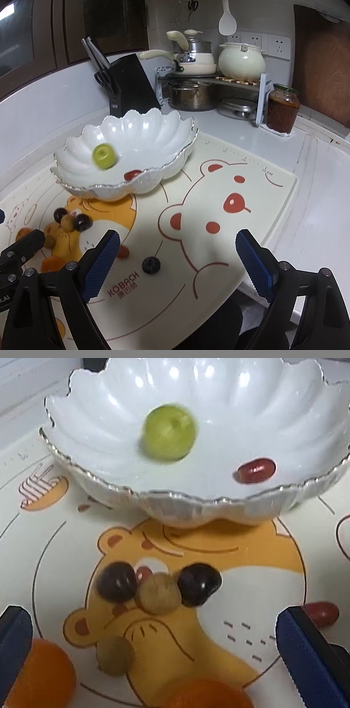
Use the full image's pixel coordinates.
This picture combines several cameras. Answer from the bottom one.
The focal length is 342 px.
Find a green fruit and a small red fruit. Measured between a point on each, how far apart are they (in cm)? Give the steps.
Green fruit: pixel (169, 432), depth ≈ 28.8 cm
Small red fruit: pixel (257, 470), depth ≈ 26.7 cm
Difference in the image plane ≈ 7.9 cm
Depth difference = 28.8 - 26.7 = 2.1 cm
Distance = sqrt(difference in the image plane^2 + depth difference^2) = sqrt(7.9^2 + 2.1^2) = 8.2 cm
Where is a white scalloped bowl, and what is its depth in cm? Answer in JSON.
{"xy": [201, 400], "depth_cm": 37.7}
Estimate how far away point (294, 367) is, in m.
0.33
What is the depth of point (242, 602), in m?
0.21
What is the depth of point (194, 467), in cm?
30.2
